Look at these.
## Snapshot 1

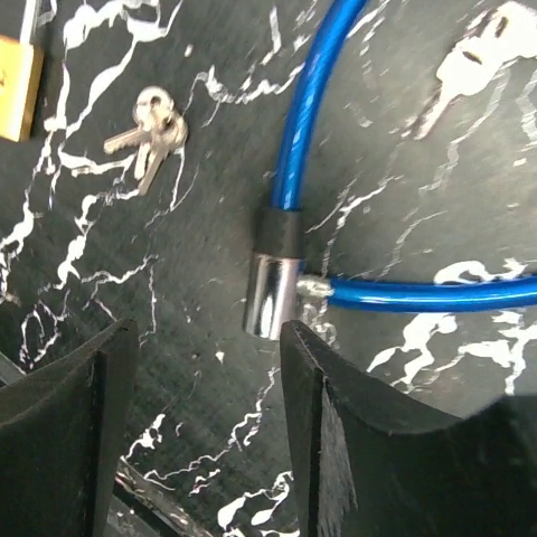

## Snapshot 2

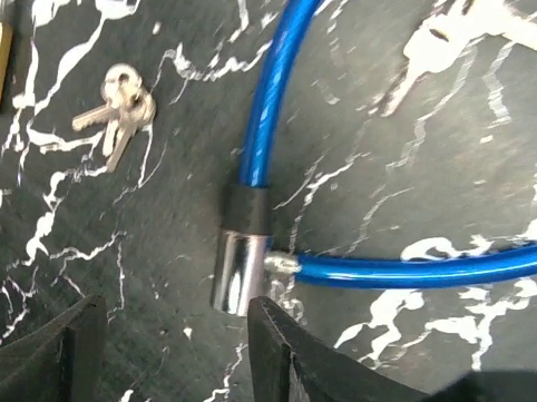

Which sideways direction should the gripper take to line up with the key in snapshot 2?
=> Right.
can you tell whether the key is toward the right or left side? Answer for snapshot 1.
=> Right.
